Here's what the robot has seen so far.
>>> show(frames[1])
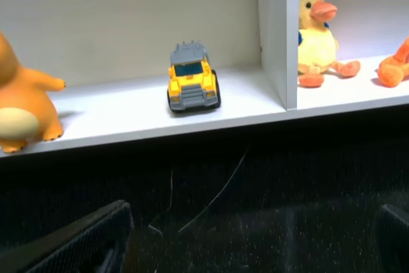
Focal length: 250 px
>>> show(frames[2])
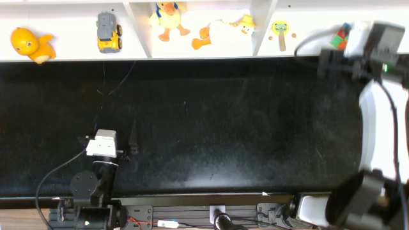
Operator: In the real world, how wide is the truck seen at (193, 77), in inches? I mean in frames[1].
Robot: A grasp on the truck seen at (193, 77) requires a jaw opening of about 2.2 inches.
